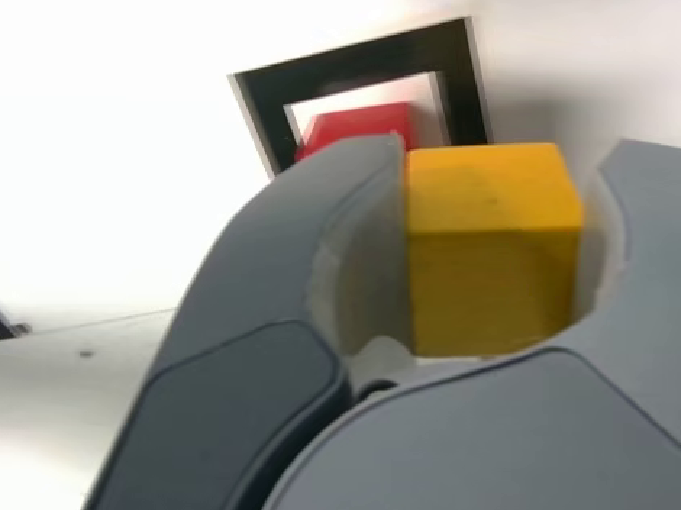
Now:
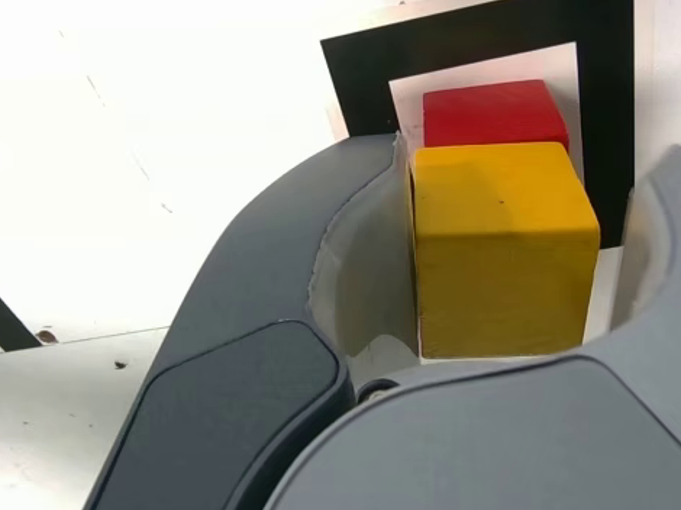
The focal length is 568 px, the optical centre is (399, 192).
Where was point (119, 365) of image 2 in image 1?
[84, 355]
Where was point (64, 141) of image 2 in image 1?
[34, 156]
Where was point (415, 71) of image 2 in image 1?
[310, 94]
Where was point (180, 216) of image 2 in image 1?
[131, 219]
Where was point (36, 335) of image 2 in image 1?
[14, 327]
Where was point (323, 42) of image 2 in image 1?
[235, 73]
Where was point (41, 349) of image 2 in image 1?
[19, 341]
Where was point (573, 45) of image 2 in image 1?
[434, 71]
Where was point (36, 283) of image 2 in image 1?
[14, 279]
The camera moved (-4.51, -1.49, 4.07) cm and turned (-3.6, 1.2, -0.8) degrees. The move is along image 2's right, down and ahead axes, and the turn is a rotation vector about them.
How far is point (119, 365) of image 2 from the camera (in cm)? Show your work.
Same point in image 1: (84, 355)
Lens distortion: small
Without the rotation = (84, 355) rotated by (3.6, -1.2, 0.8) degrees = (71, 314)
Parallax in y = 314 - 365 = -51 px
Pixels from centre = 314 - 192 = 122 px
Depth = (focal length * move down - pixels from centre * move ahead) / parallax = (568 * (-1.49) - 122 * 4.07) / (-51) = (-846.32 - 496.54) / (-51) = -1342.86 / (-51) = 26.3 cm
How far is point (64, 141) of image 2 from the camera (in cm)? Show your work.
Same point in image 1: (34, 156)
Lens distortion: small
Without the rotation = (34, 156) rotated by (3.6, -1.2, 0.8) degrees = (15, 114)
Parallax in x = 15 - 64 = -49 px
Pixels from centre = 15 - 399 = -384 px
Depth = (focal length * move right - pixels from centre * move ahead) / parallax = (568 * (-4.51) - (-384) * 4.07) / (-49) = (-2561.68 - (-1562.88)) / (-49) = -998.8 / (-49) = 20.4 cm
